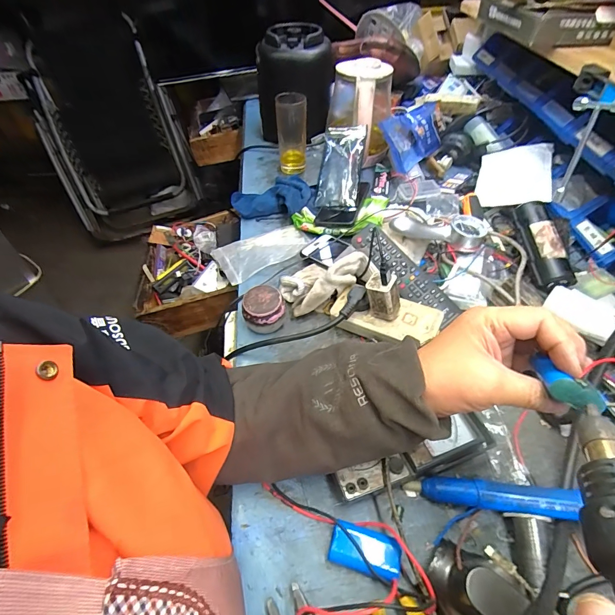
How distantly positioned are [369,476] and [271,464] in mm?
103

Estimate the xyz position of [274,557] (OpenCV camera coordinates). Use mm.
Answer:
(-33, 249, 355)

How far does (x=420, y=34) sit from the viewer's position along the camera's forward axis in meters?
1.06

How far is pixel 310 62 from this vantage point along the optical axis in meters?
0.84

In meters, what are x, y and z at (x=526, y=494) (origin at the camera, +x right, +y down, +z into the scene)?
(0.218, 0.186, 0.354)

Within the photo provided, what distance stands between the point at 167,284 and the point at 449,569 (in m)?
0.74

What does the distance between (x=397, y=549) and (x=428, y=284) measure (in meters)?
0.34

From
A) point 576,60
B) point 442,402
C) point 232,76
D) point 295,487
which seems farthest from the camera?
point 232,76

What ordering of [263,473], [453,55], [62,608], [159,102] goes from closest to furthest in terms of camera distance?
[62,608]
[263,473]
[453,55]
[159,102]

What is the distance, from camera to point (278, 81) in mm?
890

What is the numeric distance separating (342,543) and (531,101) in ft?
2.98

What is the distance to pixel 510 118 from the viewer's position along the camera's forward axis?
0.88 m

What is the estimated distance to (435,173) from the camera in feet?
2.75

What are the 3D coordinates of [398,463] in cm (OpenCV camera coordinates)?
(9.4, 16.1, 36.7)

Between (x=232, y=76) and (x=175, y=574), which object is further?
(x=232, y=76)

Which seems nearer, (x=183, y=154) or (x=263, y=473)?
(x=263, y=473)

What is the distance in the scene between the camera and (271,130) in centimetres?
92.6

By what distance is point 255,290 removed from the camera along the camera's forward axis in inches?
20.50

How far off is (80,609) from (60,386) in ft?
0.36

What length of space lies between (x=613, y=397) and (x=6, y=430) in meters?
0.58

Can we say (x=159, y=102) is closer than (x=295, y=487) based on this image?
No

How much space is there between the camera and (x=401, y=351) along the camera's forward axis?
0.997 ft

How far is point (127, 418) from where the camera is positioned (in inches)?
9.64
